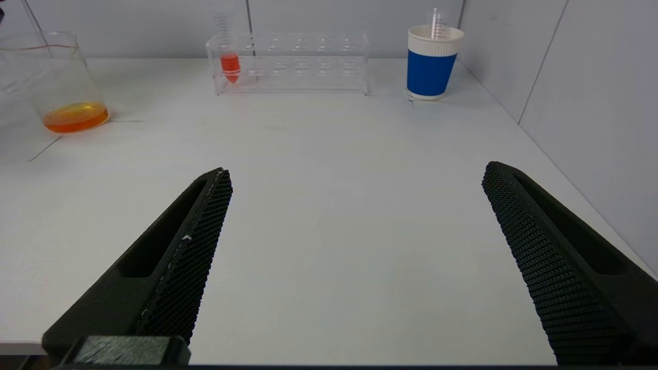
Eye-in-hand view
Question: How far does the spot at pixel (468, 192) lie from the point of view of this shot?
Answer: 0.334 m

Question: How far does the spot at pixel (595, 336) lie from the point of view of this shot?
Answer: 0.070 m

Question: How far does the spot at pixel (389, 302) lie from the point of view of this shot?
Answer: 0.237 m

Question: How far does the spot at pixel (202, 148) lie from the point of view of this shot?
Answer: 0.396 m

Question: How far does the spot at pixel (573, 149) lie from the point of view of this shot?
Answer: 0.346 m

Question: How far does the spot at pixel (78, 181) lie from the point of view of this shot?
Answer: 0.346 m

